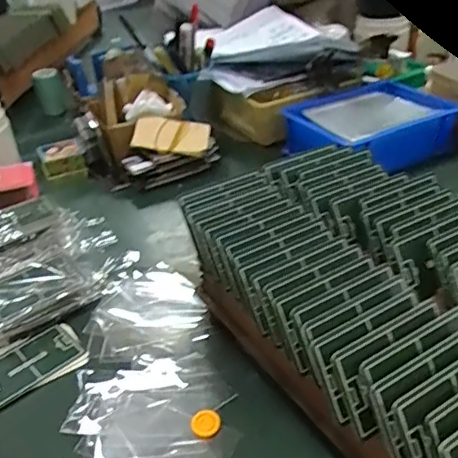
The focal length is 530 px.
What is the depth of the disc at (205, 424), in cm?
38.9
